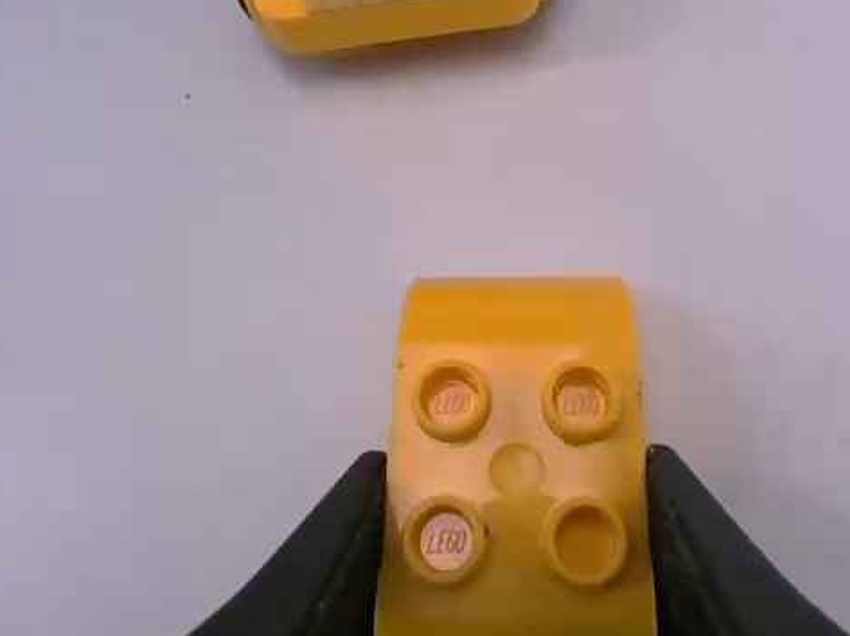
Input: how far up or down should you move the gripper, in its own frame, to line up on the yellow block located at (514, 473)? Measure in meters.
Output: Up: 0.010 meters.
